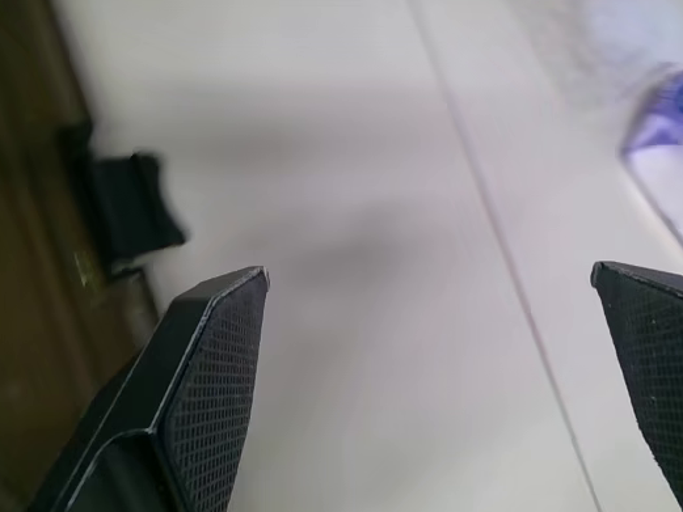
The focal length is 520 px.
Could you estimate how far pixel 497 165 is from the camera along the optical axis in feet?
0.919

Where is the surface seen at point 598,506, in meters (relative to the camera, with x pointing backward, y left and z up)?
(-0.242, -0.122, -0.119)

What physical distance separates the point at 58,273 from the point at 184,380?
0.106 meters

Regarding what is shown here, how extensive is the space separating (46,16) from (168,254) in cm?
8.9

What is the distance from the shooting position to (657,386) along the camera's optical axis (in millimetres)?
78

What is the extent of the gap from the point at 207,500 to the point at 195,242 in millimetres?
115

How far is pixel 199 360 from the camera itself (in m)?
0.068

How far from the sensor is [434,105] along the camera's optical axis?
0.268m

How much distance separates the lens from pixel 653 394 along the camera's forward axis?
8.0 centimetres

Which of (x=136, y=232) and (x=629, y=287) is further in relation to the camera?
(x=136, y=232)

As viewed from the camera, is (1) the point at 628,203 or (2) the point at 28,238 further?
(1) the point at 628,203

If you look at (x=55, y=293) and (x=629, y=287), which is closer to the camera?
(x=629, y=287)

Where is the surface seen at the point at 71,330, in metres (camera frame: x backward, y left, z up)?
(-0.146, 0.075, -0.021)

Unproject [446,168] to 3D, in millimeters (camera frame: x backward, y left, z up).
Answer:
(-258, -53, 44)

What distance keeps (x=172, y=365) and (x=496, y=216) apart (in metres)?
0.230

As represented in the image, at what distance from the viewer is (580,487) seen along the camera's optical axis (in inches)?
9.47

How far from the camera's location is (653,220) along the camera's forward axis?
348 mm

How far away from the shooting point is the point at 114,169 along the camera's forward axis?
0.548 feet

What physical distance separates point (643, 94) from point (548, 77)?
0.105 meters

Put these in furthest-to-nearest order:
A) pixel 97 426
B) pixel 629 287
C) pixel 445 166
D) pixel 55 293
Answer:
1. pixel 445 166
2. pixel 55 293
3. pixel 629 287
4. pixel 97 426

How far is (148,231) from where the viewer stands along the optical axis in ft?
0.547

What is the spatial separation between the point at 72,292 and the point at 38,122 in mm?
55

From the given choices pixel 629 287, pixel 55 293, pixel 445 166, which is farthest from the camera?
pixel 445 166
